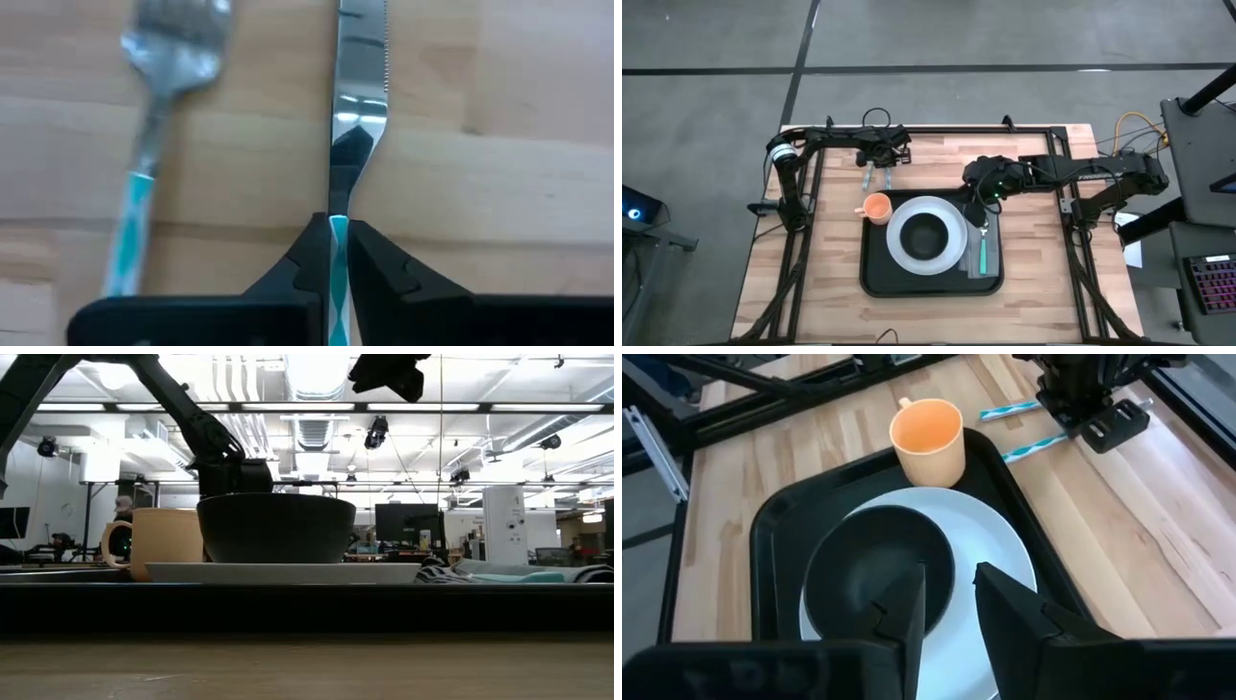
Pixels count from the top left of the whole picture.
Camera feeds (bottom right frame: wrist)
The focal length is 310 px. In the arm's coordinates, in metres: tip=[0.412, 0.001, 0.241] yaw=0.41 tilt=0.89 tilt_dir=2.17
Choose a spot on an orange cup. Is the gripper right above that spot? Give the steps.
Orange cup: pixel (929, 440)
Going straight down, the gripper lands at: (993, 659)
Error right in the image ≈ -0.053 m
Error up in the image ≈ 0.257 m
Image right, in the arm's axes = (cos(yaw), sin(yaw)) = (cos(0.41), sin(0.41)) = (0.917, 0.399)
Image up, in the arm's axes = (-sin(yaw), cos(yaw)) = (-0.399, 0.917)
Move = error right × image right + error up × image up = -0.053 × (0.917, 0.399) + 0.257 × (-0.399, 0.917) = (-0.151, 0.215) m
Goal = tip + move = (0.412, 0.001) + (-0.151, 0.215) = (0.261, 0.216) m
Length of the move = √((-0.151)² + 0.215²) = 0.263 m
Lined up (within 0.02 m)? 0.263 ≥ 0.02, so no
